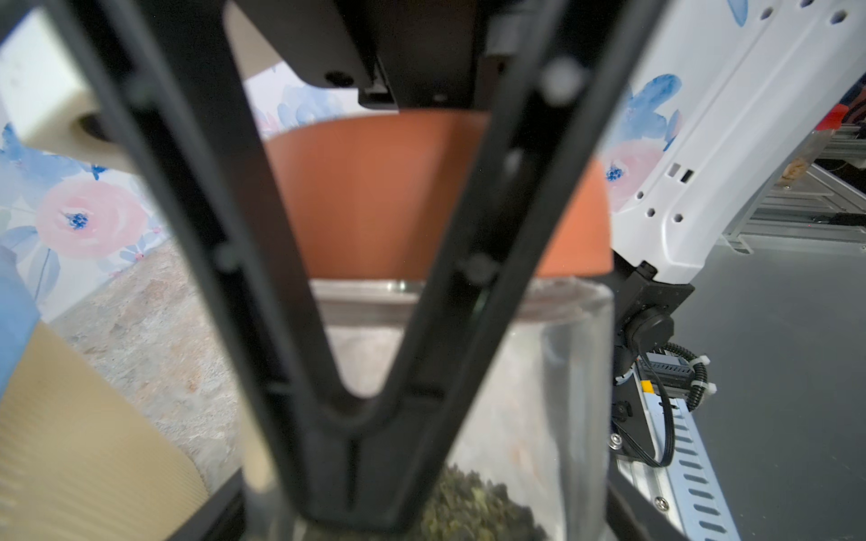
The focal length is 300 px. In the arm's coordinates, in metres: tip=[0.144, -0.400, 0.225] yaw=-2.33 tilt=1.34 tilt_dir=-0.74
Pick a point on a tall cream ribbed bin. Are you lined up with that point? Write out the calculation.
Tall cream ribbed bin: at (94, 476)
Where the gripper would land, going straight down: below the picture
Offset right in the picture ≈ -0.165 m
Offset up in the picture ≈ 0.013 m
Picture right, in the arm's axes = (cos(yaw), sin(yaw)) = (cos(-2.33), sin(-2.33)) = (-0.688, -0.725)
Picture up, in the arm's axes = (-sin(yaw), cos(yaw)) = (0.725, -0.688)
Move = offset right × picture right + offset up × picture up = -0.165 × (-0.688, -0.725) + 0.013 × (0.725, -0.688) = (0.123, 0.111) m
New position = tip + move = (0.144, -0.400) + (0.123, 0.111) = (0.267, -0.289) m
Length of the move = √(0.123² + 0.111²) = 0.166 m
Lined up (within 0.02 m)? 0.166 ≥ 0.02, so no
